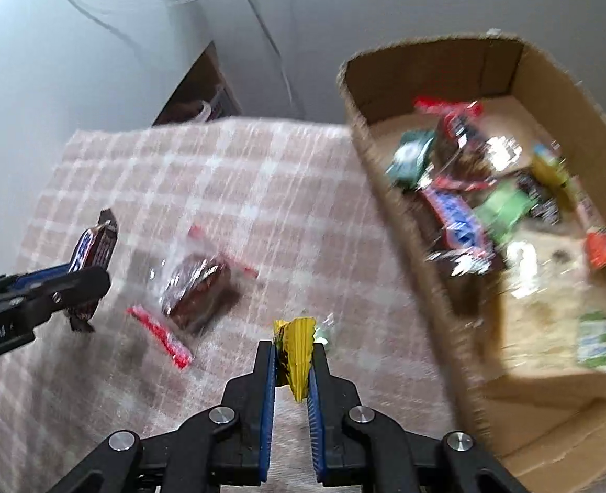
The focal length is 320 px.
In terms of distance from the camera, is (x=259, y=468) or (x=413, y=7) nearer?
(x=259, y=468)

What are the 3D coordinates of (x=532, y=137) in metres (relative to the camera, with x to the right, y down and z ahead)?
(0.176, -0.086, 0.191)

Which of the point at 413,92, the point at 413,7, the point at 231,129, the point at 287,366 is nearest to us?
the point at 287,366

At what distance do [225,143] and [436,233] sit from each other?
181 mm

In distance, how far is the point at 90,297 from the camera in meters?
0.151

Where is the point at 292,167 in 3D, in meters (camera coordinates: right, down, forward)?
(-0.007, -0.056, 0.225)

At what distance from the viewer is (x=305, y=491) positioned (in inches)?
5.48

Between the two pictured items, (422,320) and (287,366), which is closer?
(287,366)

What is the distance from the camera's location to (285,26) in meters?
0.519

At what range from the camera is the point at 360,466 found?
60mm

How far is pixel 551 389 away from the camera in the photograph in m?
0.113

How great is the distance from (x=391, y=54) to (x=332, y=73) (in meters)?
0.489

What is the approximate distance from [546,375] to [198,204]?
0.241m

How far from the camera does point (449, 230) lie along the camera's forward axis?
0.133 m

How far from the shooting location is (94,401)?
0.592 feet

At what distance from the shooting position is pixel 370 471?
5.6 centimetres

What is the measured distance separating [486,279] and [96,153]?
366mm
